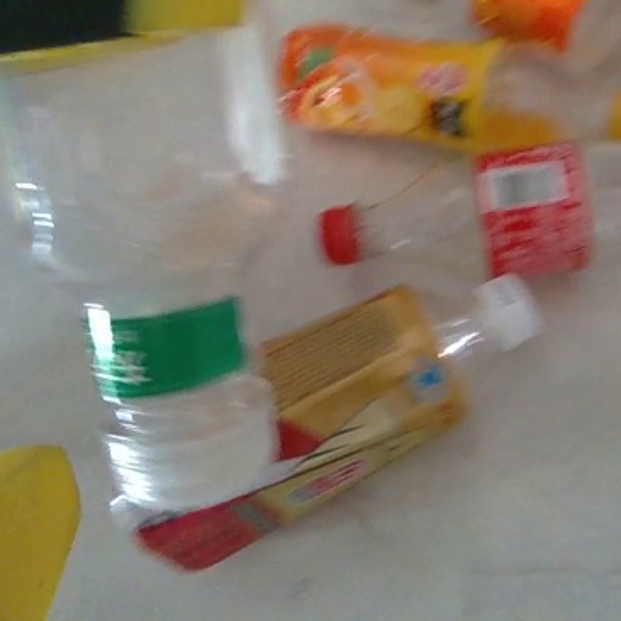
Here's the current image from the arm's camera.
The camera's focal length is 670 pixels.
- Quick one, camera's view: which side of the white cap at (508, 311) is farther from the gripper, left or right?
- right
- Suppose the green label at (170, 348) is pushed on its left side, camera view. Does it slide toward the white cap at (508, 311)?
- yes
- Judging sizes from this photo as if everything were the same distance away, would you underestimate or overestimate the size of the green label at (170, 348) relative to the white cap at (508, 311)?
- overestimate
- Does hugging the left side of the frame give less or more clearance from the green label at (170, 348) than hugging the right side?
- less
